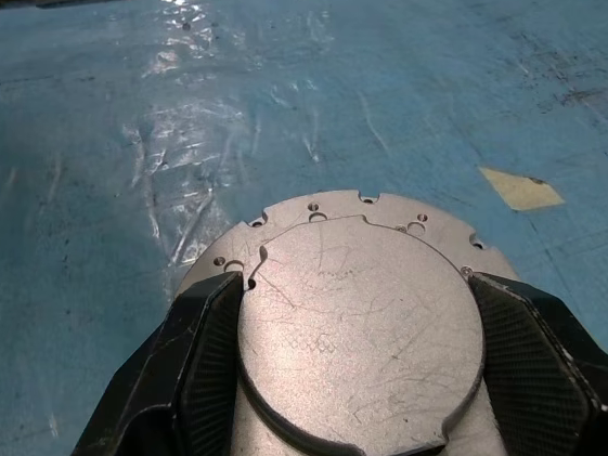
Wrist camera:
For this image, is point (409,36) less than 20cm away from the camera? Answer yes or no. no
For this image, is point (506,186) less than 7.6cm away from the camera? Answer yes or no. no
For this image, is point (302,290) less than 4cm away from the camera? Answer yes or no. no
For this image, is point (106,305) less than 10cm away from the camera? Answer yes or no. no
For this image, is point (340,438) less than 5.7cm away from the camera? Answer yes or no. no
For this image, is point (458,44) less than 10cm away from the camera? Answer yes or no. no
